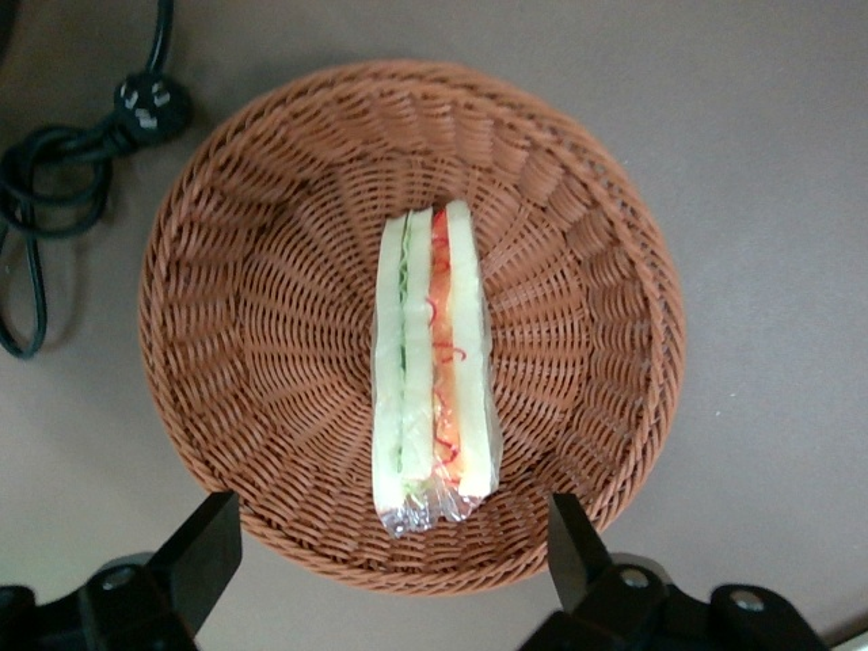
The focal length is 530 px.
Given the sandwich near (436, 366) and the basket near (258, 341), the farther one from the lens is the basket.
Straight-line distance, the basket near (258, 341) to the sandwich near (436, 366): 5.6 in.
The basket near (258, 341) is roughly 11.4 in across.
